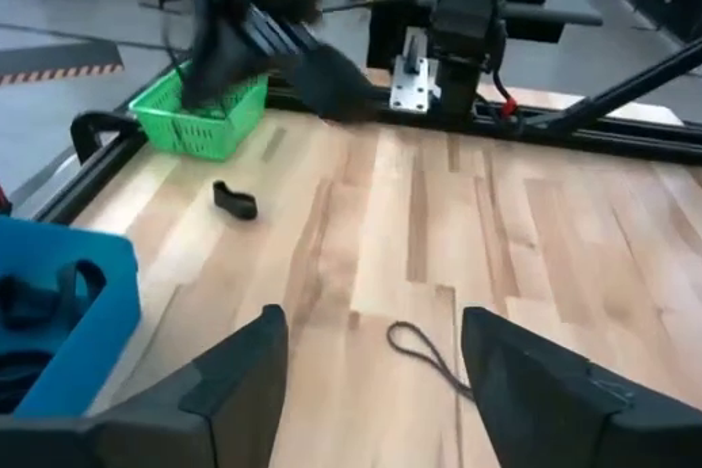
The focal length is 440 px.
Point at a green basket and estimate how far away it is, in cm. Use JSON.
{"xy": [205, 133], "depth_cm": 46.8}
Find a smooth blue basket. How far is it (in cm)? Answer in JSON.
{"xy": [0, 246], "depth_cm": 32.3}
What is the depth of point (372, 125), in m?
0.580
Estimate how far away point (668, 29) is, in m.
3.485
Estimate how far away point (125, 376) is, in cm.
30.3
